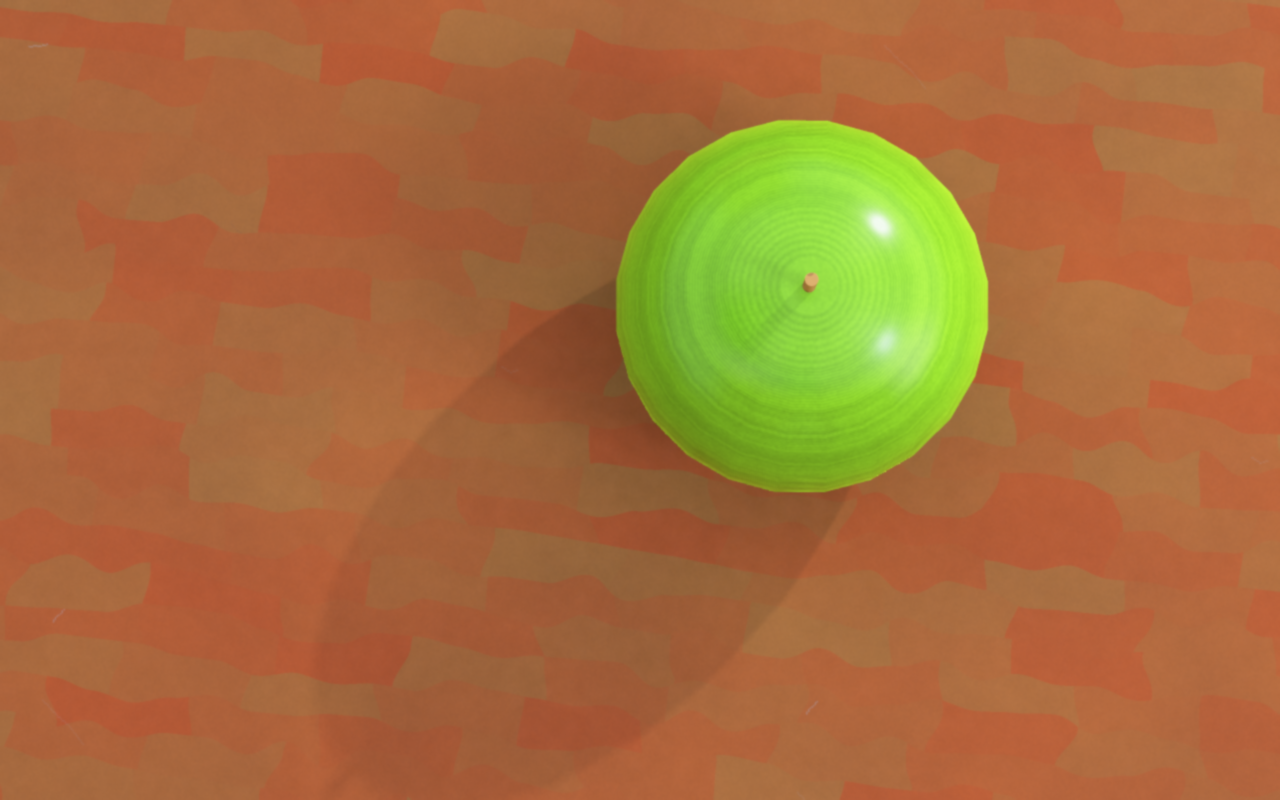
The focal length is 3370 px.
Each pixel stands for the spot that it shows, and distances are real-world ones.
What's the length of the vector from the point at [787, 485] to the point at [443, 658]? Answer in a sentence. They're about 0.086 m apart.
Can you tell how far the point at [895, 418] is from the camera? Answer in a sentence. I'd say 0.637 m.
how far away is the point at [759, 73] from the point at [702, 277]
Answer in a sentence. I'd say 0.082 m.
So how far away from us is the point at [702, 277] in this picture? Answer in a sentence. The depth is 0.632 m.
